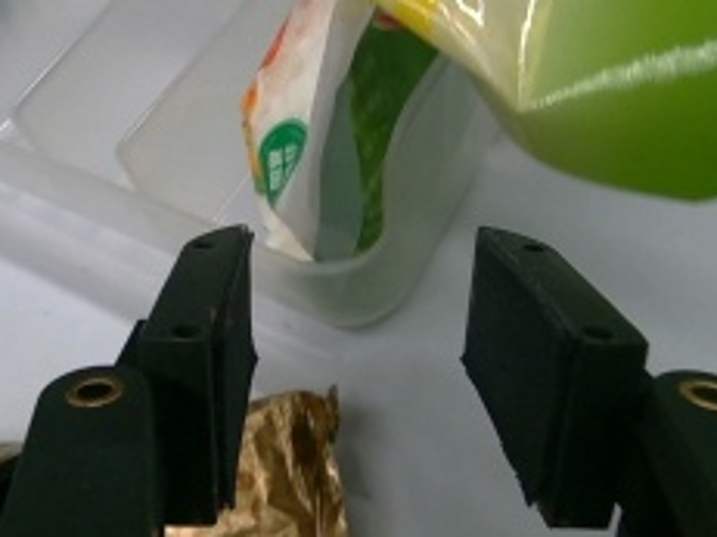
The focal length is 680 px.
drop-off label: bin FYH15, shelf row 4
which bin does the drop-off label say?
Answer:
the label says bin FYH15.
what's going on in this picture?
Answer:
two black gripper fingers are over a pale surface, with a translucent plastic bin holding packaging, a shiny green packet at the top right and a crumpled gold wrapper below.
Distance from the bag near <575, 26> to point <401, 200> in inches?
Answer:
3.7 in
How far off is the bag near <575, 26> from whoever took this picture in inches?
Answer:
3.5 in
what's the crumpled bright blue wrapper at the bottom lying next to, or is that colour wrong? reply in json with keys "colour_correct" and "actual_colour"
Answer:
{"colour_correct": false, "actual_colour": "gold"}
Can you tell how far point <578, 386> is from the camera in inches?
Answer:
3.0 in
I need to know which is nearer the camera, point <401, 200> or point <4, 252>.
Answer:
point <401, 200>
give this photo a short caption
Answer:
gripper near a plastic bin and wrappers
